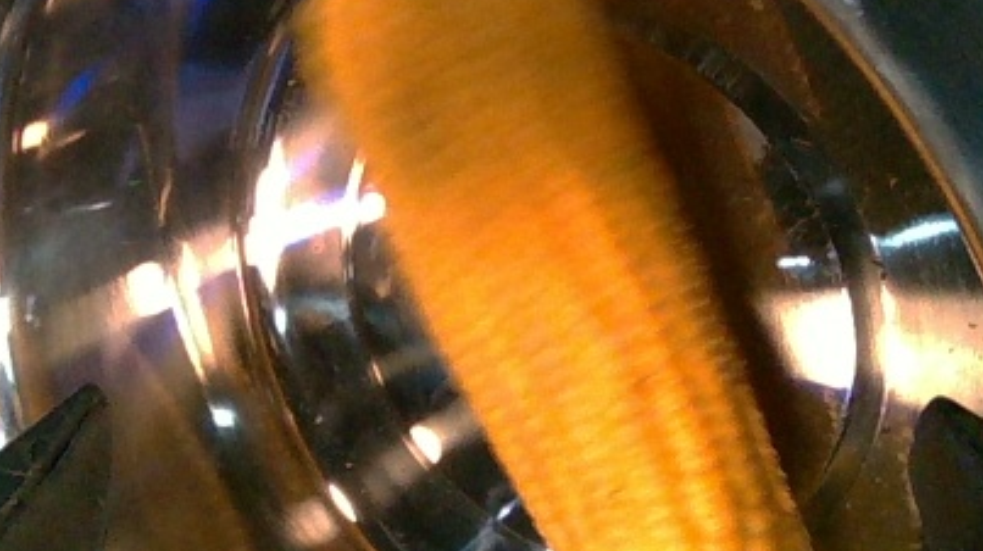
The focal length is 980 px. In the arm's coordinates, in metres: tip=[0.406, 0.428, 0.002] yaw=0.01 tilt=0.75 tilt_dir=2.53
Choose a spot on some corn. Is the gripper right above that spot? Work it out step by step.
Corn: pixel (579, 347)
Where the gripper would land: (794, 290)
Gap right in the picture ~ -0.021 m
Gap up in the picture ~ -0.005 m
Picture right, in the arm's axes = (cos(yaw), sin(yaw)) = (cos(0.01), sin(0.01)) = (1.000, 0.010)
Picture up, in the arm's axes = (-sin(yaw), cos(yaw)) = (-0.010, 1.000)
Move = gap right * picture right + gap up * picture up = -0.021 * (1.000, 0.010) + (-0.005) * (-0.010, 1.000) = (-0.021, -0.005) m
Goal = tip + move = (0.406, 0.428) + (-0.021, -0.005) = (0.385, 0.423) m
Length of the move = sqrt((-0.021)**2 + (-0.005)**2) = 0.022 m
Lined up (within 0.02 m)? 0.022 >= 0.02, so no
